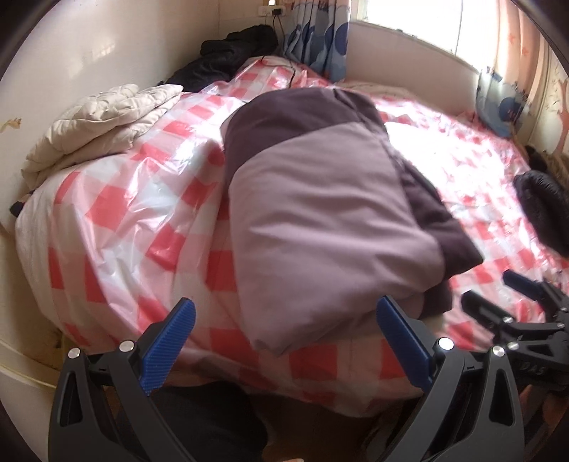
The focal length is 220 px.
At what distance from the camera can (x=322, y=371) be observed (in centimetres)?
18.9

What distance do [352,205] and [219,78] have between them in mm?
779

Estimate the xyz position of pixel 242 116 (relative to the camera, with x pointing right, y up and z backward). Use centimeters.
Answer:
(-5.8, 16.3, -25.5)

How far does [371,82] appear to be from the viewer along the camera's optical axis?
3.033ft

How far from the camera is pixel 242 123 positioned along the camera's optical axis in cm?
24.9

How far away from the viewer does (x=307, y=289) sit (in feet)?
0.479

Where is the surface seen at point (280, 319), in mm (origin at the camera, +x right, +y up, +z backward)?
(-4, -55, -144)

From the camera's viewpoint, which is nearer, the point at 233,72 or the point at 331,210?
the point at 331,210

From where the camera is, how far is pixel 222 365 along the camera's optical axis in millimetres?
207

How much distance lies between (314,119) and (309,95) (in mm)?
55

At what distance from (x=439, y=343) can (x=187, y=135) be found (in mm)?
436

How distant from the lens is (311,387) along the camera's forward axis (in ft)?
0.656

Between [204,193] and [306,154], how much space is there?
0.197m

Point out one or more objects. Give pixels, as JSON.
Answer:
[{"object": "cream quilted garment", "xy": [96, 124]}]

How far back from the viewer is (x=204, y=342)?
20.6 centimetres

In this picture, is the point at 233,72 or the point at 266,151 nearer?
the point at 266,151

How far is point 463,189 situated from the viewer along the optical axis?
44.9 centimetres
